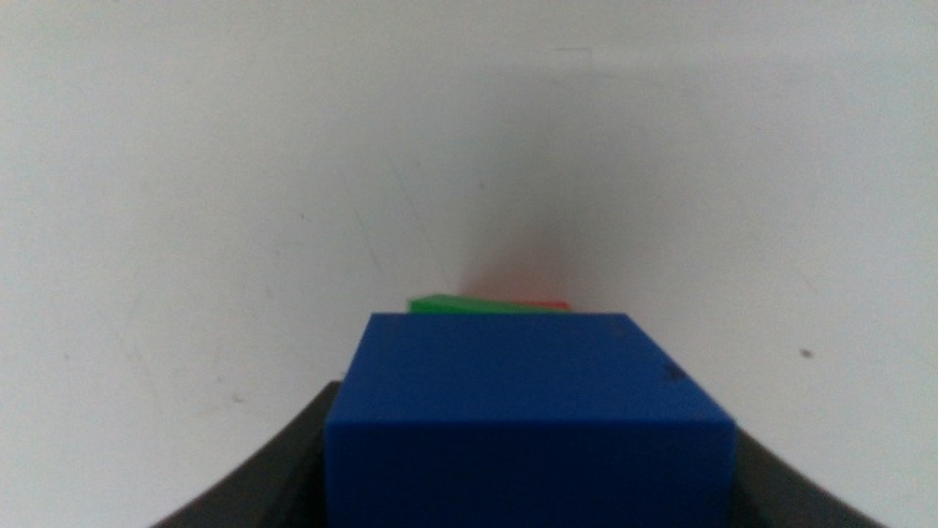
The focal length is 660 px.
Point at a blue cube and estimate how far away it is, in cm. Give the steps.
Position in the image: (516, 420)
Edges: (327, 420), (732, 420)
Apparent size = 732 − 327 = 405 px
True size ≈ 6.0 cm
Distance from the camera = focal length × true size ÷ apparent size = 660 × 6.0 ÷ 405 = 9.8 cm
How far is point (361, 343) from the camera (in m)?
0.15
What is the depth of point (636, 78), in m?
0.29
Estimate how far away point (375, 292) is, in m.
0.29
